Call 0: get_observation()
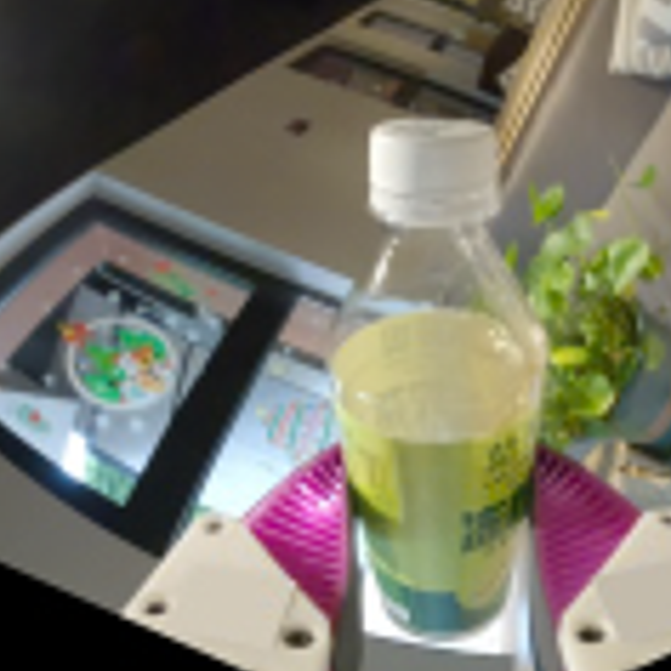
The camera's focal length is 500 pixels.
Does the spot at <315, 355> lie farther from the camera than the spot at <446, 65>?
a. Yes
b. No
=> b.
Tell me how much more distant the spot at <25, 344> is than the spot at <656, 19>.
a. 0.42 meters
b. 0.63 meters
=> b.
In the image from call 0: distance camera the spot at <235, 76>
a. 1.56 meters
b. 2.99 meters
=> b.
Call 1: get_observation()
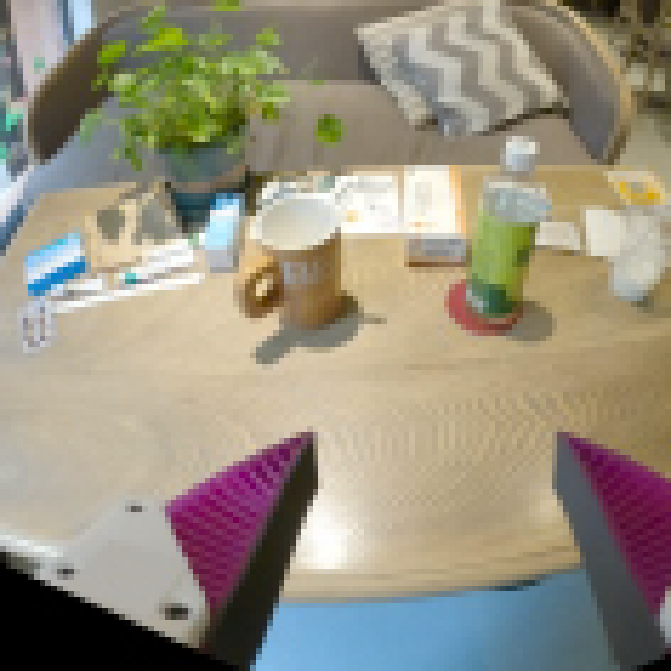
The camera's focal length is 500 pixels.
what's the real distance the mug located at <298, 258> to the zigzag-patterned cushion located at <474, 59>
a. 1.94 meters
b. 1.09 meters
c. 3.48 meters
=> b.
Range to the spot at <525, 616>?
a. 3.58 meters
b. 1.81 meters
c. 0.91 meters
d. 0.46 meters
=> c.
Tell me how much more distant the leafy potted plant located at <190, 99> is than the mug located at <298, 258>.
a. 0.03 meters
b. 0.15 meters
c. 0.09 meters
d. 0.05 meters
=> c.
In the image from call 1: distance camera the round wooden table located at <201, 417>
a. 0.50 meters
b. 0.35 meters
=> a.
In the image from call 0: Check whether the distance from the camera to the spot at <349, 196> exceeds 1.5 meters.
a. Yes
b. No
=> a.
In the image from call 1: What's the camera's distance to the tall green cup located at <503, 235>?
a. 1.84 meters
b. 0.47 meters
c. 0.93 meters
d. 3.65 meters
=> b.
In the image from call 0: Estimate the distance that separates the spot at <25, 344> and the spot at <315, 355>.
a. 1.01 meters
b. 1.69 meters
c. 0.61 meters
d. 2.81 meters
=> a.
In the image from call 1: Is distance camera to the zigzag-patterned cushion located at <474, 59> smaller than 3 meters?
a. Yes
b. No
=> a.
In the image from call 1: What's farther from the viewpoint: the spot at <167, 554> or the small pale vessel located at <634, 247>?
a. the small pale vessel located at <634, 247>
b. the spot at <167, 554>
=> a.
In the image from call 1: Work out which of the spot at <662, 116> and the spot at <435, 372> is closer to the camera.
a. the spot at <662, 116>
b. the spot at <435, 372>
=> b.
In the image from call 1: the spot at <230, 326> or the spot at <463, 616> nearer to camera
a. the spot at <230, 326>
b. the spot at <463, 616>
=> a.
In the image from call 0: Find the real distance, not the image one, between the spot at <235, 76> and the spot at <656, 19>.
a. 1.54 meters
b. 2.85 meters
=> b.
